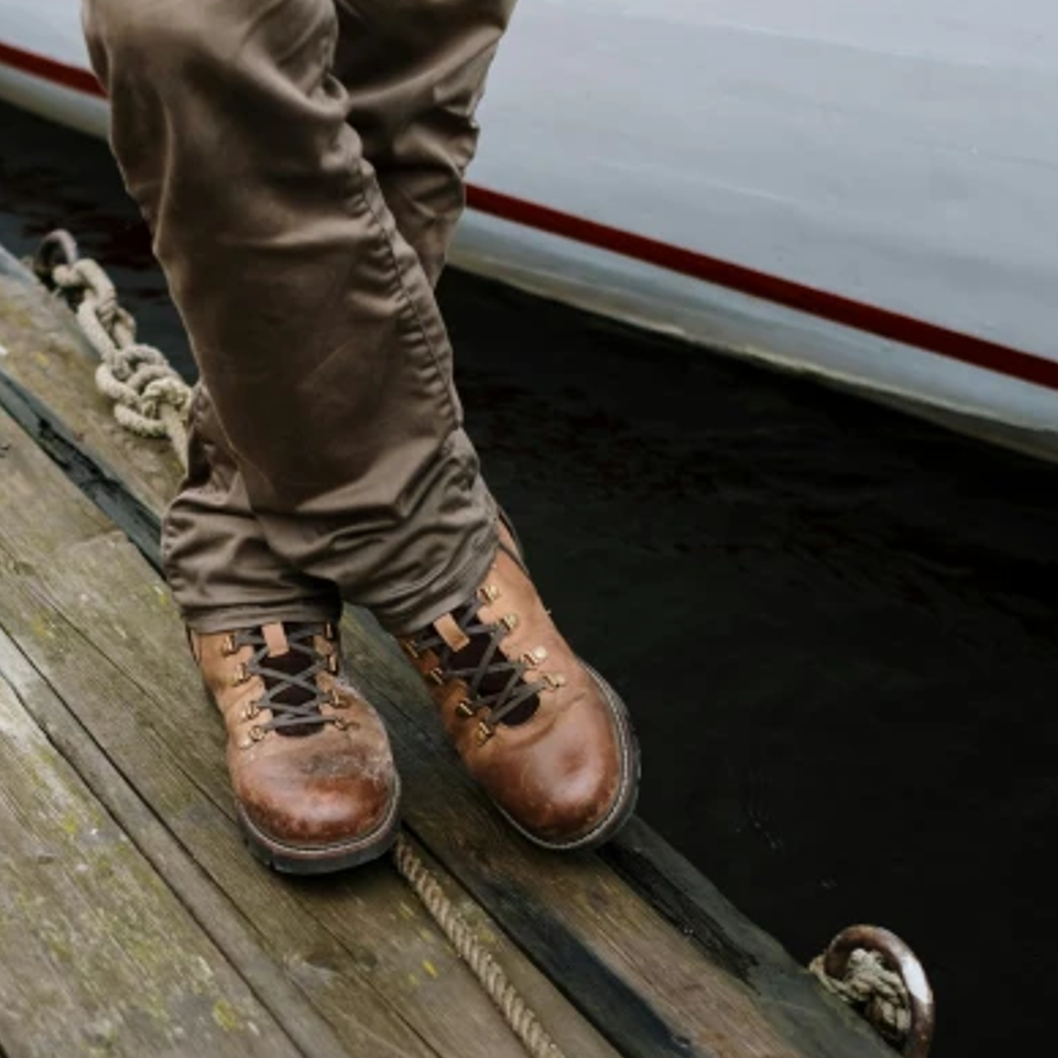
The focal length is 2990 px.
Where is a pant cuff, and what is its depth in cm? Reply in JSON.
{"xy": [260, 617], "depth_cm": 202.0}
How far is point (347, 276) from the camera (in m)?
1.850
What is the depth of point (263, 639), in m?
2.018
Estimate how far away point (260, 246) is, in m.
1.818
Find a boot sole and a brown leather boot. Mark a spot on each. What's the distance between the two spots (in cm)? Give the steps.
Boot sole: at (623, 786), depth: about 199.7 cm
Brown leather boot: at (530, 713), depth: about 199.9 cm
Offset across the image: about 7.9 cm
Depth offset = 199.9 - 199.7 = 0.2 cm
Distance = sqrt(offset across the image^2 + depth offset^2) = sqrt(7.9^2 + 0.2^2) = 7.9 cm
